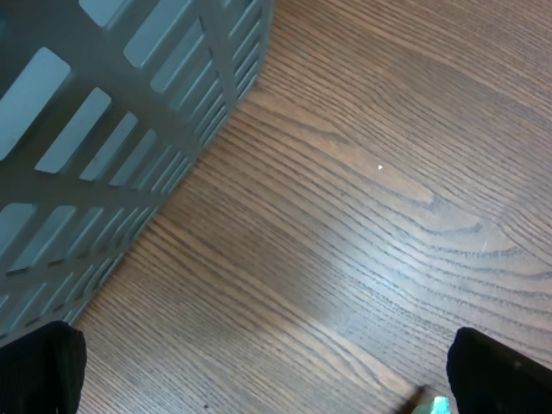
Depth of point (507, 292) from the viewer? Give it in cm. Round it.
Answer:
about 28 cm
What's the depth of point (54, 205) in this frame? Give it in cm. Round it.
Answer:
about 13 cm
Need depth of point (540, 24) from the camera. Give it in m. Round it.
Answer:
about 0.29 m
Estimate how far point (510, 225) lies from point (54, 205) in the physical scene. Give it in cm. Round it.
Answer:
about 29 cm
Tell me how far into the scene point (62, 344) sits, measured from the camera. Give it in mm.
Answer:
about 87 mm
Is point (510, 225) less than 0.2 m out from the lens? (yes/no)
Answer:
no
